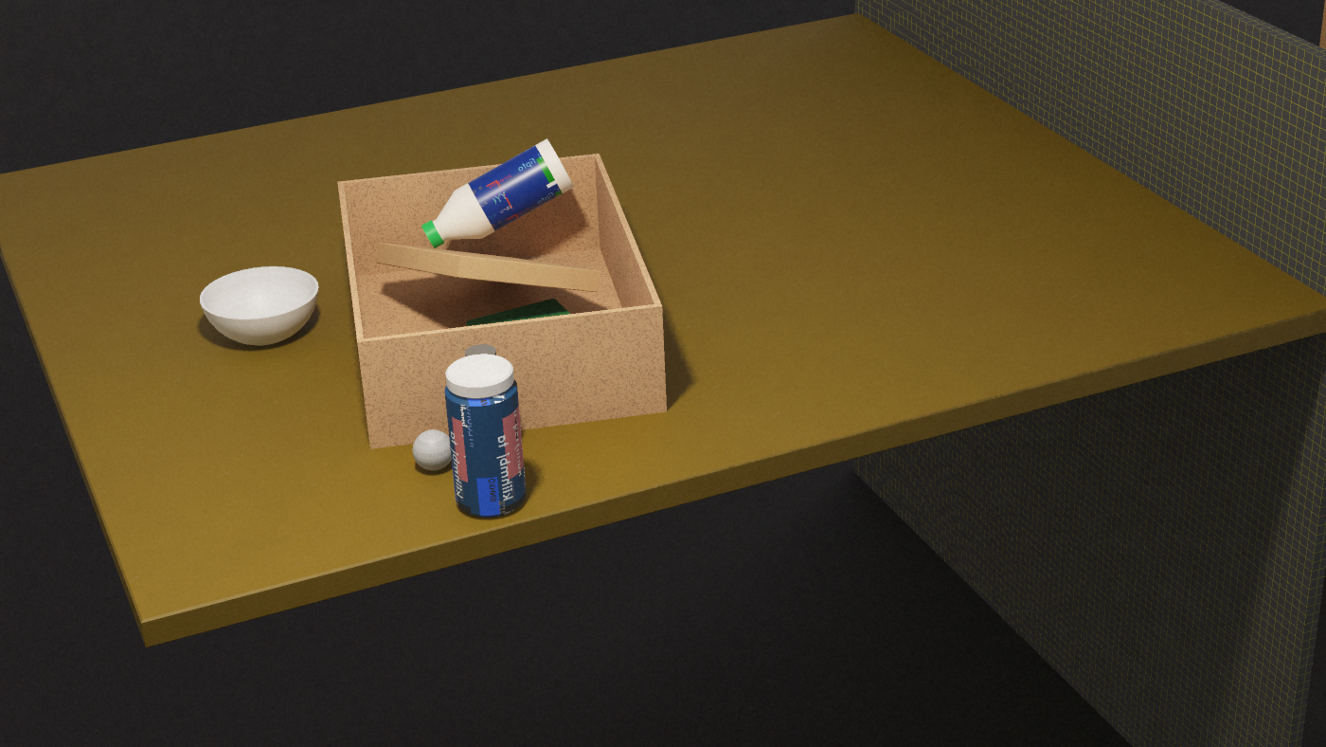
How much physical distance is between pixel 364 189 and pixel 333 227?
0.19 m

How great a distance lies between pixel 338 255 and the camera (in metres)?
2.48

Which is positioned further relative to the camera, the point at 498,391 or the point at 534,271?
the point at 534,271

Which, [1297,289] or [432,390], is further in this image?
[1297,289]

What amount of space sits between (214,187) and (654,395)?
2.747 ft

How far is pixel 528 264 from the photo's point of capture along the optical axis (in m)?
2.19

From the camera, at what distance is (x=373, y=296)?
2376 millimetres

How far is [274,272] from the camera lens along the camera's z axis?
2343 mm

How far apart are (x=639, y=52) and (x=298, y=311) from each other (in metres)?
3.25

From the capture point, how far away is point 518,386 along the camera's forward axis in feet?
6.83

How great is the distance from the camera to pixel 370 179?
237.3 centimetres

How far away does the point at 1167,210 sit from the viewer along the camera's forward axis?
2.50m

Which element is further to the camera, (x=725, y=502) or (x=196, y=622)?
(x=725, y=502)

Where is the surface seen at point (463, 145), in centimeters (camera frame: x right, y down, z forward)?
(-26.3, -30.1, 276.5)

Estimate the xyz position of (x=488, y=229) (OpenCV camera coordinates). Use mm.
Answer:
(-194, -160, 2332)

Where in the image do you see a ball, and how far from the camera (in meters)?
[432, 449], 2.017 meters

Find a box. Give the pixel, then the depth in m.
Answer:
(488, 267), 2.165 m

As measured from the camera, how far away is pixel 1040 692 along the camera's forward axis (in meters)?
3.01

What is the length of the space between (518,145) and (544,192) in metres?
0.45
